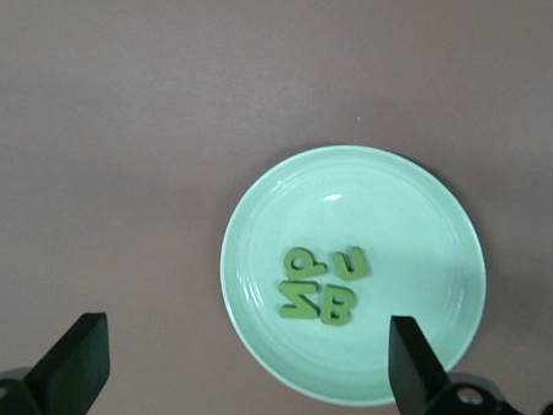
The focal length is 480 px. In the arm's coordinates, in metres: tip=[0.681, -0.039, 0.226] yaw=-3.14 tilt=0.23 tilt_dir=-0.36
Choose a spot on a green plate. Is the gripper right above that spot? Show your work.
Green plate: at (330, 200)
Going straight down, the gripper lands at: (327, 236)
Offset right in the picture ≈ 0.004 m
Offset up in the picture ≈ 0.029 m
Picture right, in the arm's axes = (cos(yaw), sin(yaw)) = (cos(-3.14), sin(-3.14)) = (-1.000, -0.002)
Picture up, in the arm's axes = (-sin(yaw), cos(yaw)) = (0.002, -1.000)
Move = offset right × picture right + offset up × picture up = 0.004 × (-1.000, -0.002) + 0.029 × (0.002, -1.000) = (-0.004, -0.029) m
Goal = tip + move = (0.681, -0.039) + (-0.004, -0.029) = (0.677, -0.068) m
Length of the move = √((-0.004)² + (-0.029)²) = 0.029 m
Lined up (within 0.02 m)? 0.029 ≥ 0.02, so no
